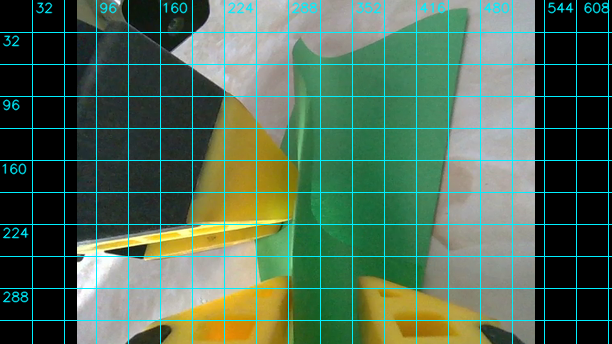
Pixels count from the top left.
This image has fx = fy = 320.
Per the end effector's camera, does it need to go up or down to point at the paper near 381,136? Up, as the camera sees it.
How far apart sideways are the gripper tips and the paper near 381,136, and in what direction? Around 0.023 meters right.
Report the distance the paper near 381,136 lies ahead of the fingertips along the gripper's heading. Roughly 0.054 meters.
